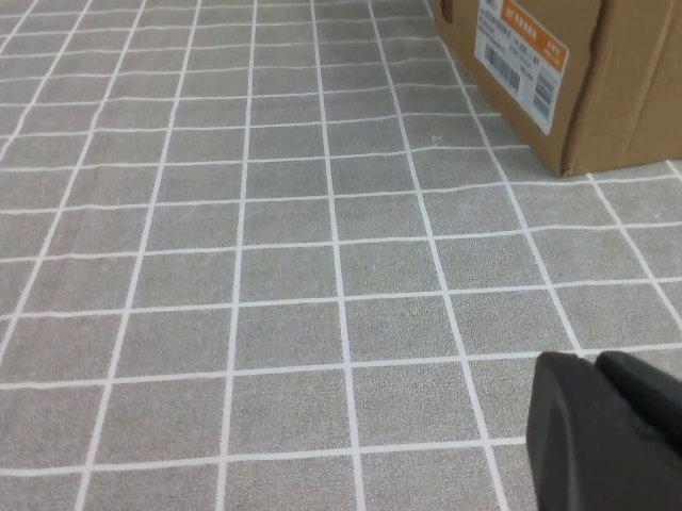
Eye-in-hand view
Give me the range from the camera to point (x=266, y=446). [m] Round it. 0.24 metres
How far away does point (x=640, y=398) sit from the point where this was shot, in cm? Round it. 9 centimetres
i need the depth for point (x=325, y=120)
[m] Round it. 0.40 metres
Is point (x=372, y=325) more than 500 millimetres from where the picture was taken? no
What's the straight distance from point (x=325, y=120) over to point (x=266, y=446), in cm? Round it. 23 centimetres
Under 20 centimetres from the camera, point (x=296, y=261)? no
